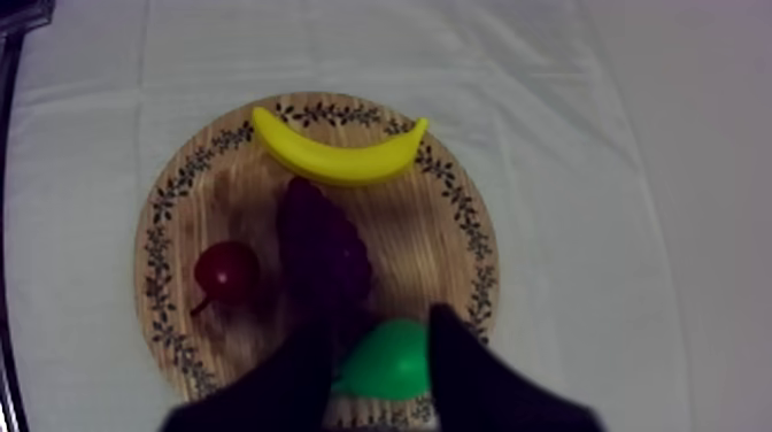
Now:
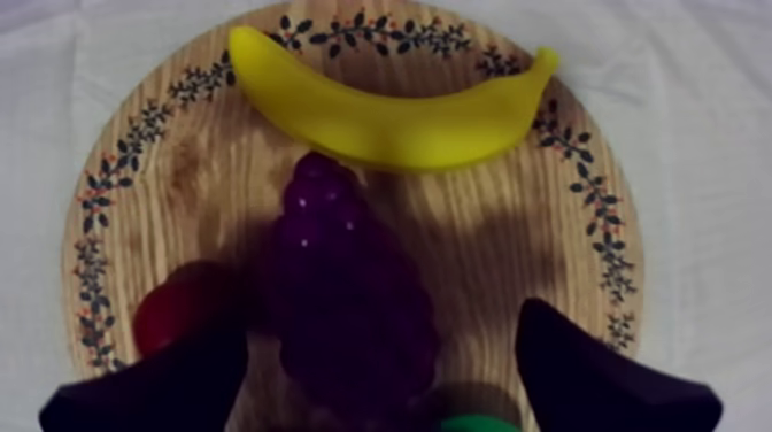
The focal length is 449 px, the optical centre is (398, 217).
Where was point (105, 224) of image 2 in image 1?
[168, 218]
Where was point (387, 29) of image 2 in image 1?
[335, 111]
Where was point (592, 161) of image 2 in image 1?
[454, 178]
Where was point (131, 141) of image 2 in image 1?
[188, 170]
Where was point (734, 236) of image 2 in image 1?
[567, 222]
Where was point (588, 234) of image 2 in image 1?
[456, 220]
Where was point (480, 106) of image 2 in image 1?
[385, 148]
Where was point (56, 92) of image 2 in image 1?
[130, 139]
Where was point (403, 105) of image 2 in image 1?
[346, 148]
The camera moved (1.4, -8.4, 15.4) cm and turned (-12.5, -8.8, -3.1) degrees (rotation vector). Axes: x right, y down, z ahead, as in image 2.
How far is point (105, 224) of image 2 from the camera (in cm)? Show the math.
Same point in image 1: (168, 218)
Lens distortion: too large to triangulate
Depth by eye ≈ 18.5 cm
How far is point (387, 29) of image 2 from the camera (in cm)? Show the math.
Same point in image 1: (335, 111)
Lens distortion: too large to triangulate
Depth by eye ≈ 20.0 cm
